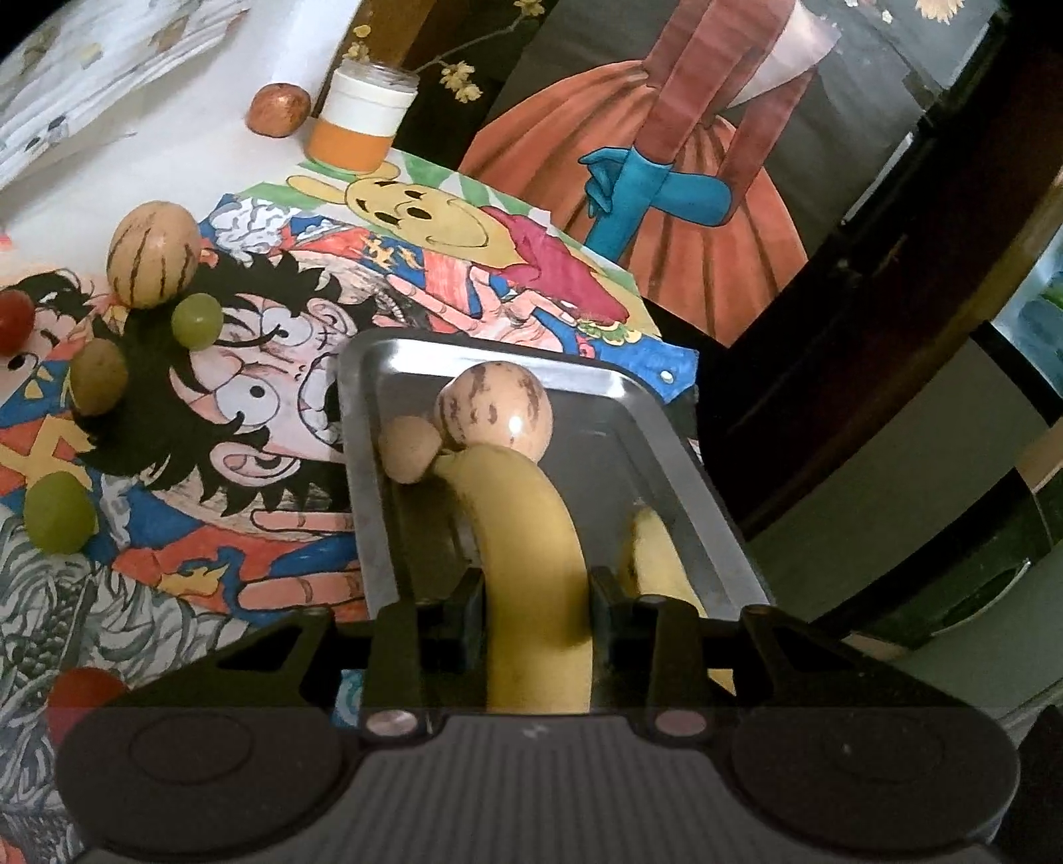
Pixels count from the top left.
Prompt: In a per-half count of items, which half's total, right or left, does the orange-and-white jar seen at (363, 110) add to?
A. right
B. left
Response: B

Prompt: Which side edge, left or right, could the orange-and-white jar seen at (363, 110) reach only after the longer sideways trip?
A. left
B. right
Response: B

